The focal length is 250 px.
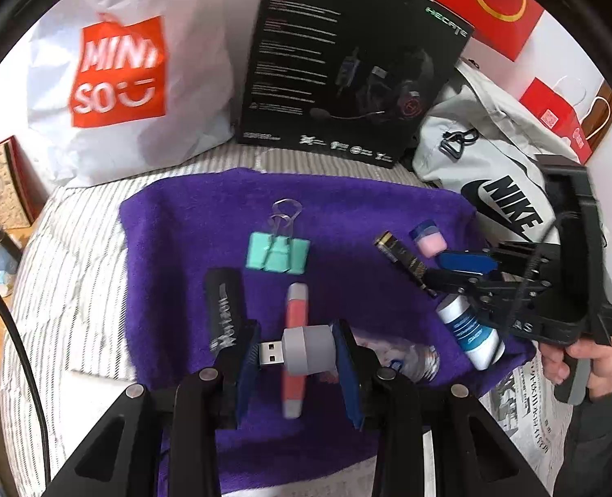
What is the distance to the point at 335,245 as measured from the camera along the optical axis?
0.212 m

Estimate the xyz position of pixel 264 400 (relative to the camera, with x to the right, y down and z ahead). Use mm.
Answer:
(-25, 93, 132)

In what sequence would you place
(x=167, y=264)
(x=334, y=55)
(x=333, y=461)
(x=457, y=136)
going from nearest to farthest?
(x=333, y=461)
(x=167, y=264)
(x=334, y=55)
(x=457, y=136)

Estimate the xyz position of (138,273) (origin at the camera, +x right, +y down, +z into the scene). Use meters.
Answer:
(-0.102, 0.014, 0.127)

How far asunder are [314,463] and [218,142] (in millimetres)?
303

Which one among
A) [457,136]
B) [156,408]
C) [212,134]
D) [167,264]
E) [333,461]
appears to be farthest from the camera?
[457,136]

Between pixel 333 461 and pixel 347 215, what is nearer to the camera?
pixel 333 461

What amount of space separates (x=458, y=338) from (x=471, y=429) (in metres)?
0.159

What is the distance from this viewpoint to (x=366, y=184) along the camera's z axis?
22.2 cm

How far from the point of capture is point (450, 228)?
261mm

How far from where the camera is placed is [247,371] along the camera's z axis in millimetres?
82

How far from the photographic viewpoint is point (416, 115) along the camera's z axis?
0.810ft

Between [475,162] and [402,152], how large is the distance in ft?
0.333

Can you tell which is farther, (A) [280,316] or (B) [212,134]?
(B) [212,134]

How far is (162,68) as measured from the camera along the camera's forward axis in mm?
111

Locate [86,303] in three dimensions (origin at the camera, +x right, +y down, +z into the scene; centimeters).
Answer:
(-16.8, 3.9, 13.3)

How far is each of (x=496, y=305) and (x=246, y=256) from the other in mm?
181

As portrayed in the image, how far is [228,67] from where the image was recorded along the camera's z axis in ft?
0.584

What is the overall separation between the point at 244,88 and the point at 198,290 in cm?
19.5

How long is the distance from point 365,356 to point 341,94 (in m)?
0.245

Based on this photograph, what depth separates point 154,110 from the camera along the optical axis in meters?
0.140

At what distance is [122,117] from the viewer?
0.426 ft

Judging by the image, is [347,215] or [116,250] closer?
[116,250]
